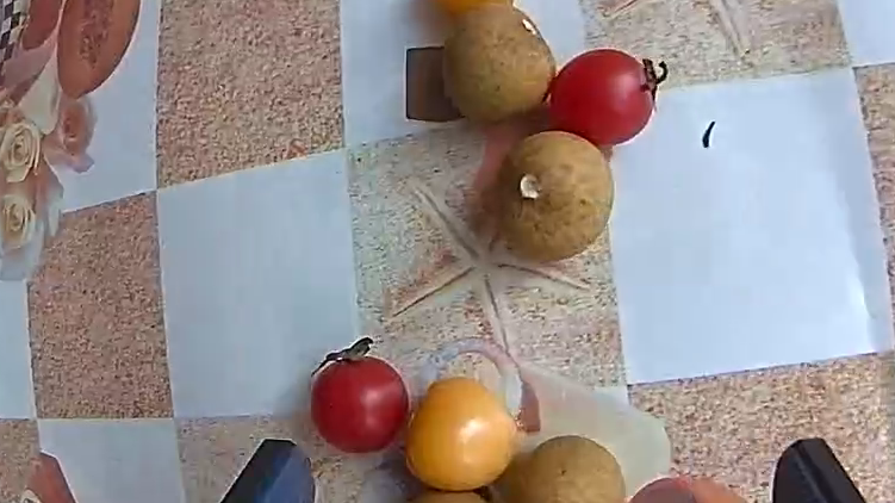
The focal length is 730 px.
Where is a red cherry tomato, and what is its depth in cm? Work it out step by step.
Location: (360, 404)
Endpoints: (333, 352), (382, 450)
Size in the image = √((382 − 333)² + (450 − 352)²) = 110 px
True size ≈ 2.5 cm
Distance from the camera = focal length × true size ÷ size in the image = 730 × 2.5 ÷ 110 = 16.6 cm
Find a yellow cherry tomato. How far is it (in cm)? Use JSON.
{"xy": [459, 434], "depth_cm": 15.1}
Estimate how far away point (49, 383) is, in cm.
19.8
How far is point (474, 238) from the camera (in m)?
0.173
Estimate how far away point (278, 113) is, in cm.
18.6
